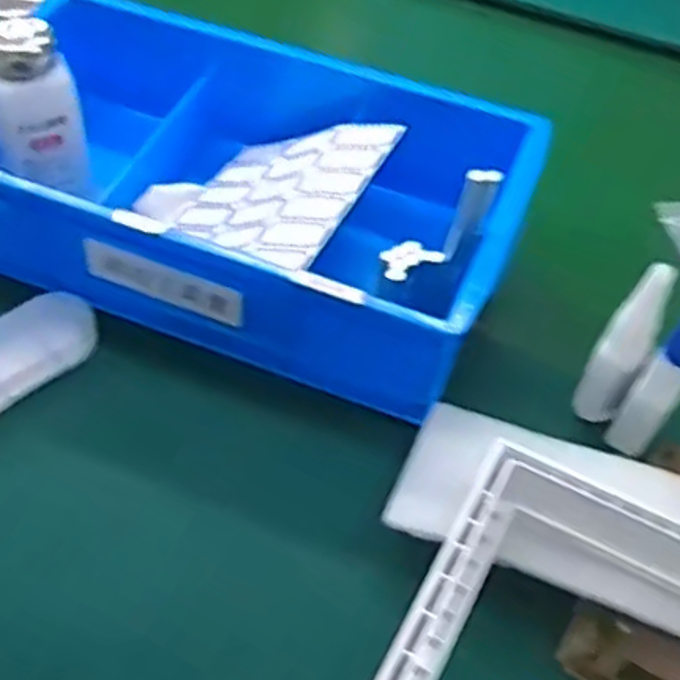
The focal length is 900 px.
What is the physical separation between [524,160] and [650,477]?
0.670 feet

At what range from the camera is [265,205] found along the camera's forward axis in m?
0.56

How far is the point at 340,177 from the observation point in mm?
554

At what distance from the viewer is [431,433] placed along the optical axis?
483 mm

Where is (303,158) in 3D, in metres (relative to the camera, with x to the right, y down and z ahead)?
(-0.024, -0.115, 0.586)

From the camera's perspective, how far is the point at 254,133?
69.3cm

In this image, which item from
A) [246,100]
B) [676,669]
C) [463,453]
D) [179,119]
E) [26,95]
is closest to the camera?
[676,669]

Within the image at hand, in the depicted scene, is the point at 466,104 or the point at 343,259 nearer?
the point at 343,259

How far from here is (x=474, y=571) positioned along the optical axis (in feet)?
1.35

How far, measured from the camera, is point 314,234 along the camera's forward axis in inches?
20.32

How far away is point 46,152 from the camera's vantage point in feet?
1.80

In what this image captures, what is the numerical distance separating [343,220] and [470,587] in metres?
0.22

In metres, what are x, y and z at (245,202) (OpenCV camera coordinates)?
(-0.061, -0.087, 0.582)

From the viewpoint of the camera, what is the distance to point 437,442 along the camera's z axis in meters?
0.48

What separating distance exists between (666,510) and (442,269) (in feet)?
0.58

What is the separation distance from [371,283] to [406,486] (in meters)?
0.12

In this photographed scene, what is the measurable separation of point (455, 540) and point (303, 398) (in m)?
0.17

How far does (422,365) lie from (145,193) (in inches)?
8.63

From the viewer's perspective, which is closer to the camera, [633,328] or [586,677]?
[586,677]

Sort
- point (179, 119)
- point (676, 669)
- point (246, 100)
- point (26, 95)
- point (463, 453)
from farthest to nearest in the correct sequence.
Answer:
point (246, 100) > point (179, 119) > point (26, 95) > point (463, 453) > point (676, 669)

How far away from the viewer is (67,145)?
1.804 feet

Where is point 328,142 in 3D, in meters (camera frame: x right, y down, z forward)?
(-0.008, -0.125, 0.588)

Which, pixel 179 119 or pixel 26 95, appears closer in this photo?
pixel 26 95
